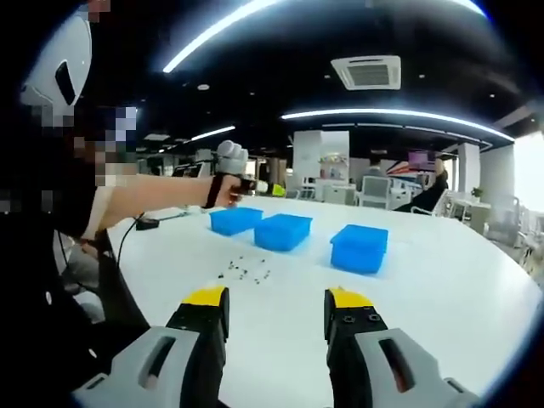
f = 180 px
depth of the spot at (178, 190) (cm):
32.1
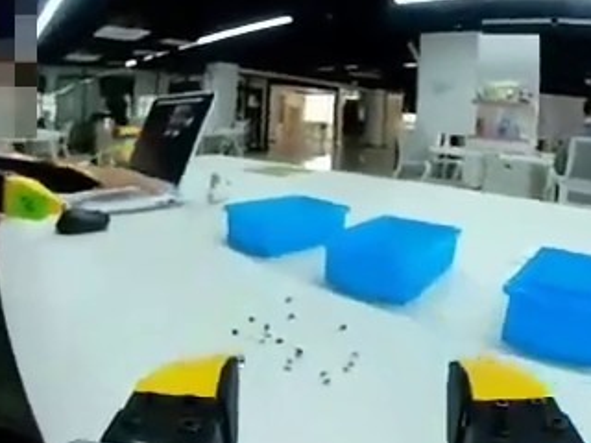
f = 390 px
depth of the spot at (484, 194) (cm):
102.9
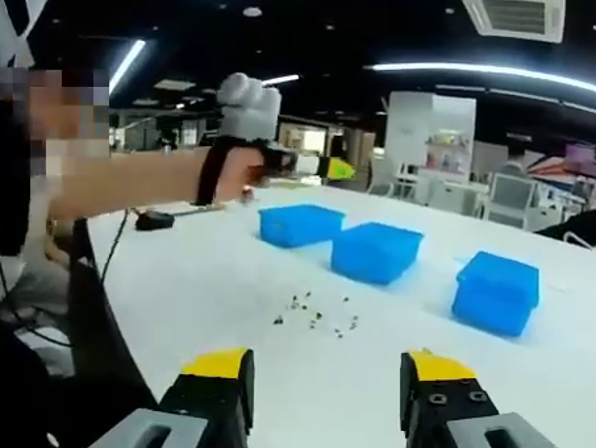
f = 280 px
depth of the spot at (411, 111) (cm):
407.7
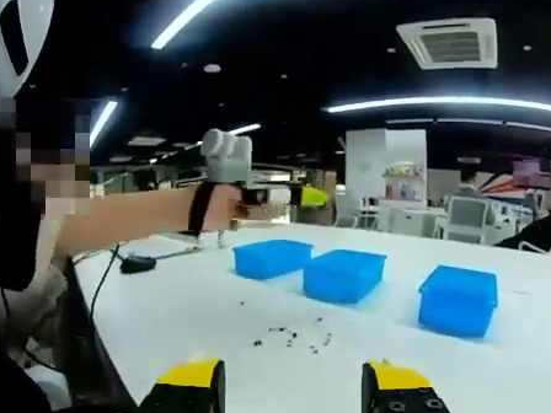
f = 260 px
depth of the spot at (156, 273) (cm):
56.6
